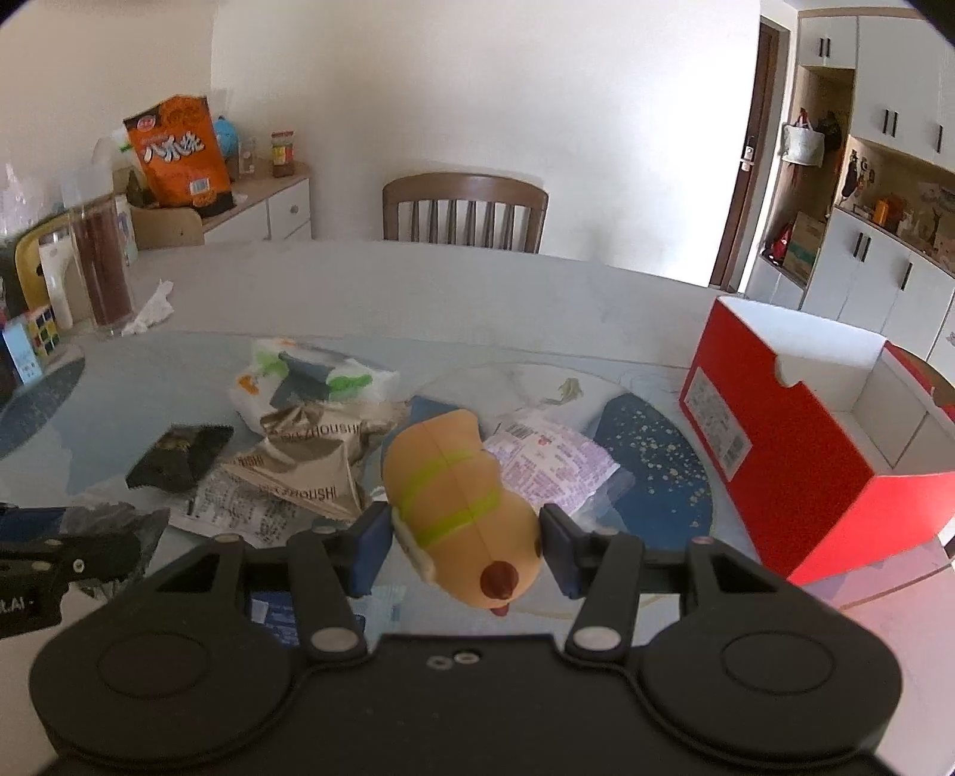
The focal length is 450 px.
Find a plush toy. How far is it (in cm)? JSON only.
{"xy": [469, 535], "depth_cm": 12.8}
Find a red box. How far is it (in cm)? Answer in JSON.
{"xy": [827, 437], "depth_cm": 19.4}
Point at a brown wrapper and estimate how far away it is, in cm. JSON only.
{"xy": [313, 451], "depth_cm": 22.8}
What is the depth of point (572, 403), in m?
0.367
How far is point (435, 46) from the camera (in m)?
0.910
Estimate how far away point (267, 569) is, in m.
0.081
